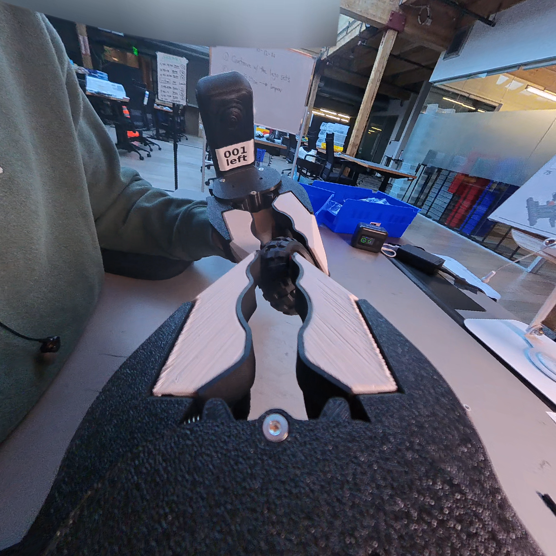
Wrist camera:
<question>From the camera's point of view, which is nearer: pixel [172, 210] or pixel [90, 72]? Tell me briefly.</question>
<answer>Pixel [172, 210] is closer.</answer>
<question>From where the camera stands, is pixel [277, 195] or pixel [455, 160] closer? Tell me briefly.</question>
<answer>Pixel [277, 195] is in front.</answer>
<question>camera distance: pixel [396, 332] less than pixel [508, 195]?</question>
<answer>Yes</answer>
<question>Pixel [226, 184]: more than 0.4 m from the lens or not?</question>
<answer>No</answer>
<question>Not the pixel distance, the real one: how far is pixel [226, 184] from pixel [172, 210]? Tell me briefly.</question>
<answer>~0.122 m</answer>
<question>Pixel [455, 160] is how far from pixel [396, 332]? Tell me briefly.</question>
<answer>Straight line: 5.873 m.</answer>
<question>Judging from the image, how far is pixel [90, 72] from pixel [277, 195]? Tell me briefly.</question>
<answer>Close to 6.563 m.</answer>
